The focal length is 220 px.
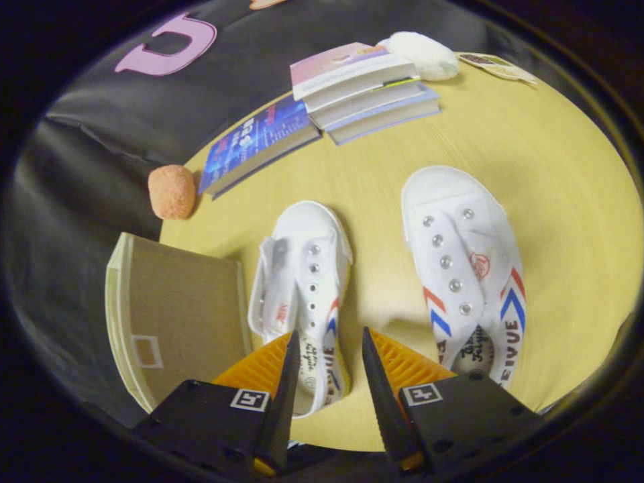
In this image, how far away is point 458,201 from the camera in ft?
0.48

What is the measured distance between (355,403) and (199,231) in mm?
438

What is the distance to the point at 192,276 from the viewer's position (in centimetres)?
22.7

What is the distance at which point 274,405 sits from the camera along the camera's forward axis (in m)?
0.06

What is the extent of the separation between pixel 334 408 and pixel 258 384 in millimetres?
199

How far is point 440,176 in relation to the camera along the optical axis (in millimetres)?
161

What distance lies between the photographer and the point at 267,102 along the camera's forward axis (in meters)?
0.52

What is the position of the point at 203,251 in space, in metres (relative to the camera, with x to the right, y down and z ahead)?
(-0.228, 0.021, 0.380)

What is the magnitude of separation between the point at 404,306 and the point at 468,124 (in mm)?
272

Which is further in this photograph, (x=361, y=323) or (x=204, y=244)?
(x=204, y=244)

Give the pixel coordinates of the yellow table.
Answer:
[553,168]

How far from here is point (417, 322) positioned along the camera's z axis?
0.18m

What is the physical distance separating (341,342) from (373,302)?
0.205 ft

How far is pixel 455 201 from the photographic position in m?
0.15

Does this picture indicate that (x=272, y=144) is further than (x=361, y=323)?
Yes

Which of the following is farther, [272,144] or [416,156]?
[272,144]

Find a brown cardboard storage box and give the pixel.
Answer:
(177, 315)

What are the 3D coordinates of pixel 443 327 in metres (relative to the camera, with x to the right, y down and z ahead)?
(0.082, 0.067, 0.123)

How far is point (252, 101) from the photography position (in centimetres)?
50.7

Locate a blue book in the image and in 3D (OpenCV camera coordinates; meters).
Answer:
(261, 144), at (-0.101, -0.183, 0.320)

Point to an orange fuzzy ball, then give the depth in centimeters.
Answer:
(172, 191), 38.7 centimeters
